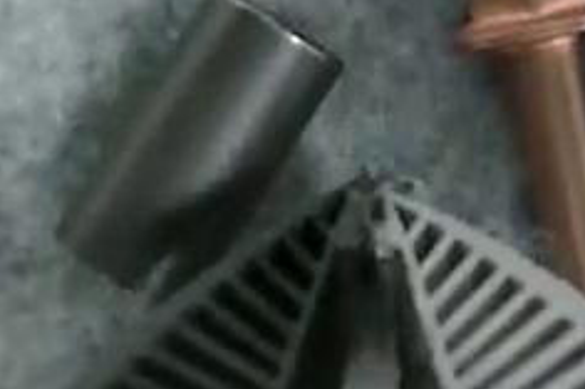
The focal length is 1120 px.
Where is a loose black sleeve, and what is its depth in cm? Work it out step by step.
Pixel: (199, 135)
Endpoints: (116, 279), (282, 21)
Span in pixels = √((282 - 116)² + (279 - 21)²) = 307 px
True span ≈ 3.3 cm
Distance = focal length × true span / span in pixels = 1120 × 3.3 / 307 = 12.0 cm
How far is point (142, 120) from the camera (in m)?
0.12
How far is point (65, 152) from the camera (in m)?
0.13
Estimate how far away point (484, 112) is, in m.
0.14
